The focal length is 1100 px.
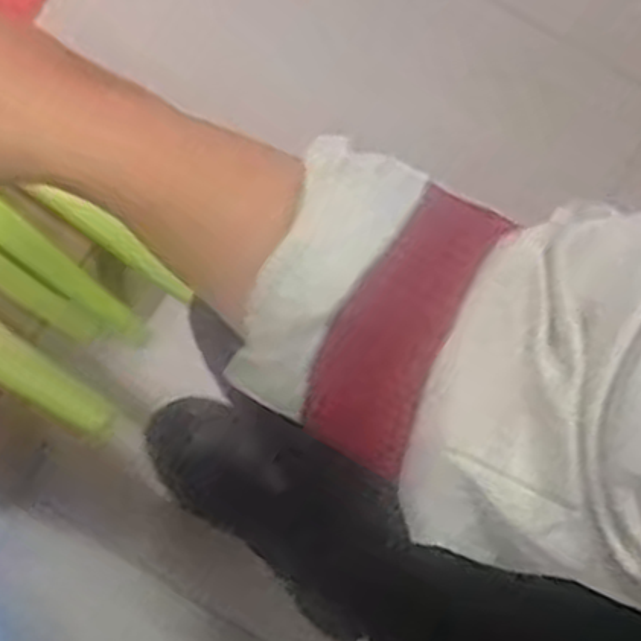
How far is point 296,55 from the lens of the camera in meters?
1.052

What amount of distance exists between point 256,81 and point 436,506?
29.69 inches

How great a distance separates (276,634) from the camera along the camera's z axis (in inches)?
33.14

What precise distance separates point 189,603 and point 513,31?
572 mm

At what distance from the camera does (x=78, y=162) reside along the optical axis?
40.0 cm

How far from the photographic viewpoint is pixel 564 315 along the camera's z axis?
0.353m

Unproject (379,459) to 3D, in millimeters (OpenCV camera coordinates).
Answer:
(21, 51, 410)

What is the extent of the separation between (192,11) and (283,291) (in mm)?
705

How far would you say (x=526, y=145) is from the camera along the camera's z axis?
3.600 feet

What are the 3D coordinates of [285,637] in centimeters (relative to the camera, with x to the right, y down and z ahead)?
(-2.7, 24.6, 84.3)

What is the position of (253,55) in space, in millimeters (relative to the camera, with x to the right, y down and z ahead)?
(-65, -244, 1050)

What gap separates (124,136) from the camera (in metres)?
0.395

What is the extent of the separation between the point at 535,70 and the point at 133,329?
56.4 centimetres

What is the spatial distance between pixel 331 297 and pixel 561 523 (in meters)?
0.102

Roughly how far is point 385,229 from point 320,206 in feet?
0.081

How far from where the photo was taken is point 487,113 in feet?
3.549

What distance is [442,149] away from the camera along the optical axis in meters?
1.117

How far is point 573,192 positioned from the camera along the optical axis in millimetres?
1126
